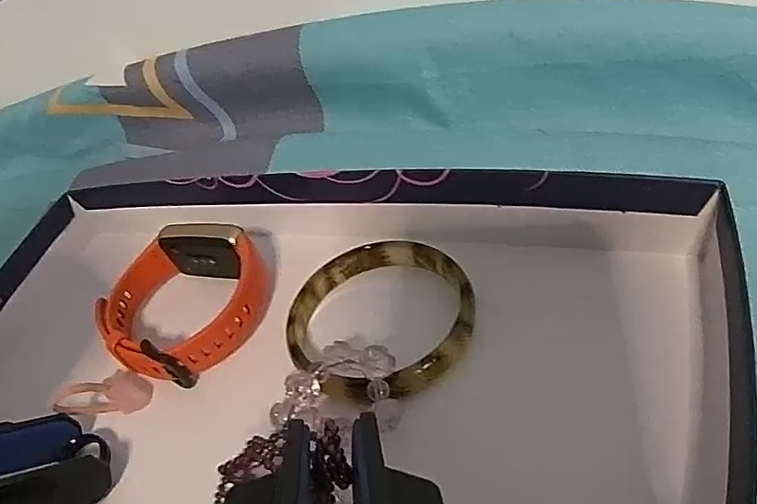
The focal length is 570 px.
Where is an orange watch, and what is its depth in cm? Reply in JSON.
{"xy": [215, 252], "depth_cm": 21.3}
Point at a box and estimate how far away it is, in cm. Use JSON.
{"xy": [588, 434], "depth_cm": 13.5}
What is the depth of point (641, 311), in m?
0.152
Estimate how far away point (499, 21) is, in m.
0.229
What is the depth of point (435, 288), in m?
0.186
